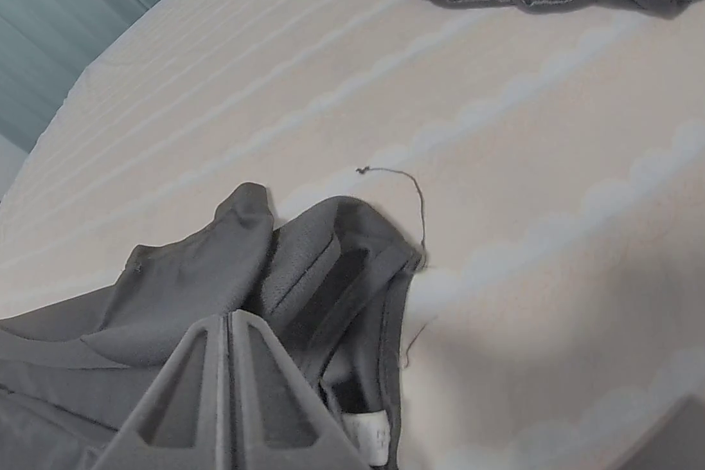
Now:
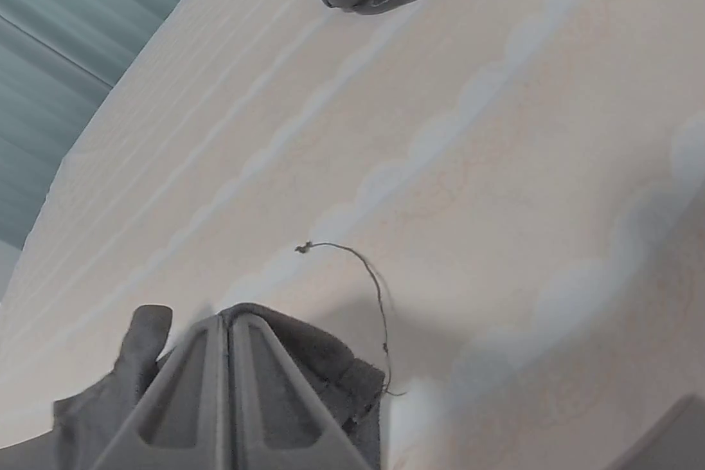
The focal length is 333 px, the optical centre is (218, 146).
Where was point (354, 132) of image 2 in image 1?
[415, 94]
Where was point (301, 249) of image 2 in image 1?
[360, 171]
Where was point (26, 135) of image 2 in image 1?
[51, 39]
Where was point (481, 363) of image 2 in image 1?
[484, 261]
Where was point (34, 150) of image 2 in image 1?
[56, 55]
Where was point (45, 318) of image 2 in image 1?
[67, 211]
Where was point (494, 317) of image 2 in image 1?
[497, 234]
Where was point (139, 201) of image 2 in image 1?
[191, 116]
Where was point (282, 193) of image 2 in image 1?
[346, 128]
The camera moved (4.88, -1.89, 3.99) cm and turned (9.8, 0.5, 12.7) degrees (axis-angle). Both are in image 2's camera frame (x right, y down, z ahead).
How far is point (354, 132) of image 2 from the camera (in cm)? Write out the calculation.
In image 1: (415, 94)
Lens distortion: too large to triangulate
Depth ≈ 15.7 cm
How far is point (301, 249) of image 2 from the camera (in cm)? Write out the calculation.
In image 1: (360, 171)
Lens distortion: small
Without the rotation = (360, 171) rotated by (-9.8, -0.5, -12.7) degrees = (368, 196)
Shift in x = 368 - 301 = 67 px
Pixels from centre = 368 - 218 = 150 px
Depth = (focal length · move right - pixels from centre · move ahead) / shift = (333 · 4.88 - 150 · 3.99) / 67 = (1625.04 - 598.5) / 67 = 1026.54 / 67 = 15.3 cm
